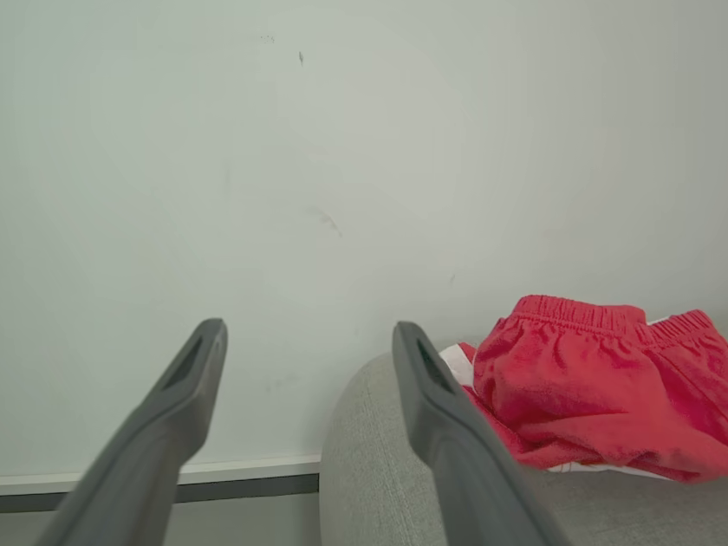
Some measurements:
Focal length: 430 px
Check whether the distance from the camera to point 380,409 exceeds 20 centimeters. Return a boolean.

True

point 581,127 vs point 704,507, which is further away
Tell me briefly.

Point 581,127 is further away.

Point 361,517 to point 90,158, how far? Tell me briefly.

Around 42.1 centimeters.

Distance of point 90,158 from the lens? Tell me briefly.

It's 41.2 centimeters away.

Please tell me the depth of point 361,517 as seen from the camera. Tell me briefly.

Looks like 27.7 centimeters.

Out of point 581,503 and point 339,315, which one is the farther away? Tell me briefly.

Point 339,315 lies farther out.

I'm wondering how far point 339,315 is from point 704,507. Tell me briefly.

About 37.7 centimeters, straight-line.

